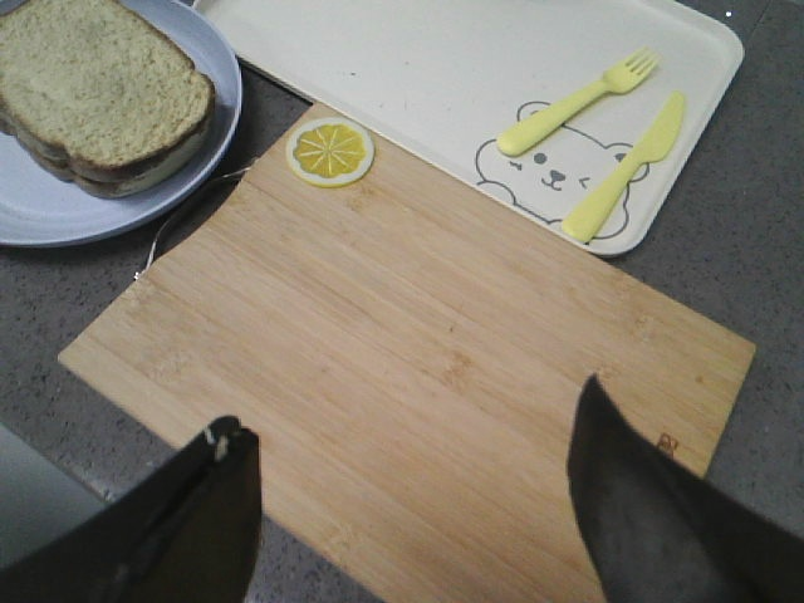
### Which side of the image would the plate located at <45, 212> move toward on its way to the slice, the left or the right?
right

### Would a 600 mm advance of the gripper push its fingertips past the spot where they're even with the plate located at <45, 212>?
yes

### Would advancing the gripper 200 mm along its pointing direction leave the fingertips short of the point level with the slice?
yes

